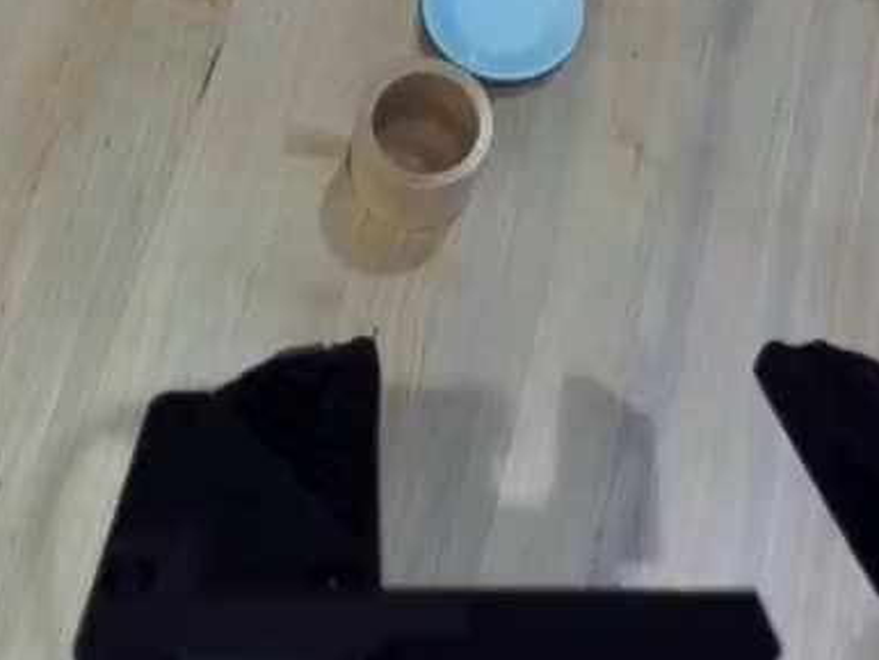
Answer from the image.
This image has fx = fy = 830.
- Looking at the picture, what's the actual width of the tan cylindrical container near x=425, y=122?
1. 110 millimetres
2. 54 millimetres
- 2
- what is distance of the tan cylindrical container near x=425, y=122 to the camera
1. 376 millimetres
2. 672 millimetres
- 1
